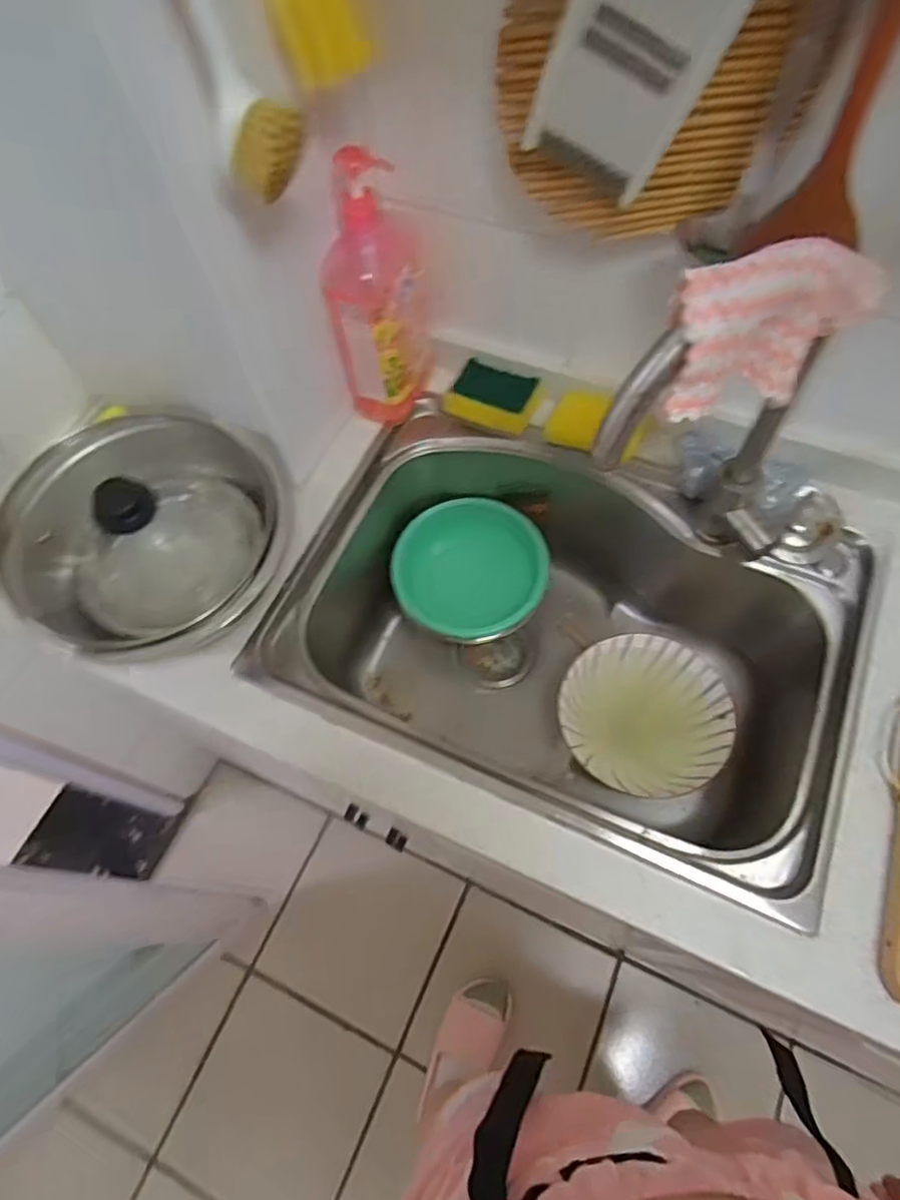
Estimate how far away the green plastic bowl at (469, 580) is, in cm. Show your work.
Edges: (389, 569), (550, 569)
Physical size ≈ 21.4 cm
Size in the image = 550 - 389 = 161 px
Focal length ≈ 650 px
Depth = focal length · physical size / size in the image = 650 · 21.4 / 161 = 86.4 cm
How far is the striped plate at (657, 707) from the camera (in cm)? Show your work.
Edges: (557, 715), (737, 717)
Physical size ≈ 21.2 cm
Size in the image = √((737 - 557)² + (717 - 715)²) = 180 px
Depth = focal length · physical size / size in the image = 650 · 21.2 / 180 = 76.6 cm
